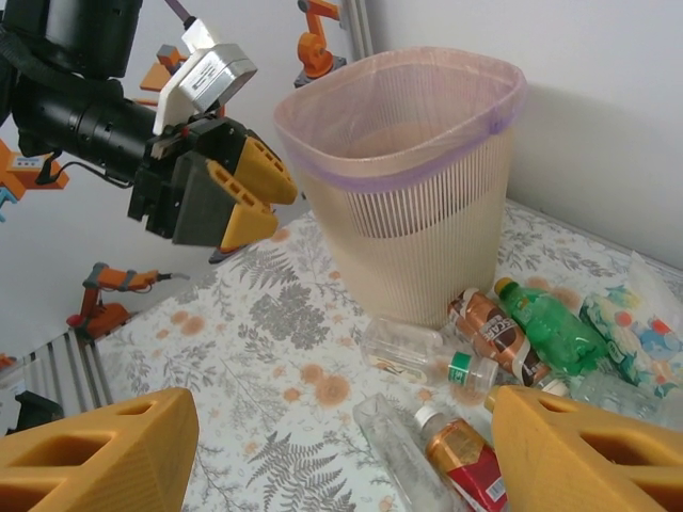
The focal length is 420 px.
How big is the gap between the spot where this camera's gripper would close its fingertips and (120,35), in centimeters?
30.4

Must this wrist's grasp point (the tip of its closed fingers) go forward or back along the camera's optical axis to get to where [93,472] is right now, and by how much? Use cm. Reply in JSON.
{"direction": "back", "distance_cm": 3.4}

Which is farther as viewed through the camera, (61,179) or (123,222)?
(123,222)

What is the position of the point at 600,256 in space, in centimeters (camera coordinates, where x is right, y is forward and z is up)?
(38.0, 61.5, -0.2)

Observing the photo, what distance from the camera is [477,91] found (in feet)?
1.68

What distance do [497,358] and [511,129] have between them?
0.26 meters

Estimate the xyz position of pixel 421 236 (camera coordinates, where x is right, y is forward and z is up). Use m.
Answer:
(0.085, 0.456, 0.020)

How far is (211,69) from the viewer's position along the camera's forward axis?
10.54 inches

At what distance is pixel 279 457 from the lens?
50.4cm

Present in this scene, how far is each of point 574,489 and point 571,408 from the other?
1.9 cm

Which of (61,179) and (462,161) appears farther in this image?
(61,179)

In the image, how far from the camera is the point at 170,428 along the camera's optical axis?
3.18 inches

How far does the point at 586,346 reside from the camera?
463 millimetres

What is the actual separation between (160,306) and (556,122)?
730 mm

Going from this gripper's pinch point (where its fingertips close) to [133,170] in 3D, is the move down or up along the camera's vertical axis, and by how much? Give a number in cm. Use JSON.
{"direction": "up", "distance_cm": 9.4}

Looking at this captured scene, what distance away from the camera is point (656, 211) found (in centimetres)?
58.5

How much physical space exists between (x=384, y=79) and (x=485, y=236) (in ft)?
0.86

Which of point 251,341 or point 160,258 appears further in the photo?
point 160,258

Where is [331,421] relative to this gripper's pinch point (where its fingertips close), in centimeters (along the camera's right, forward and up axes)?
(-1.5, 42.9, -17.4)

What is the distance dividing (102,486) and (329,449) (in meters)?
0.48

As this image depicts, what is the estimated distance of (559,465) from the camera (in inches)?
2.64

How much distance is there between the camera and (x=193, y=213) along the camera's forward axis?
28.1 cm

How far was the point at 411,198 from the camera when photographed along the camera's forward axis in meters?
0.42

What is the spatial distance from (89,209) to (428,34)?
2.181 ft

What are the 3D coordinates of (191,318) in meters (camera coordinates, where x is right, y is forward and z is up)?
(-0.257, 0.714, -0.108)

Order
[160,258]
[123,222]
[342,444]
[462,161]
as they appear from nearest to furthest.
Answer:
[462,161] → [342,444] → [123,222] → [160,258]

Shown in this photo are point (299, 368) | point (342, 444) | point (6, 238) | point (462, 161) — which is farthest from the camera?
point (6, 238)
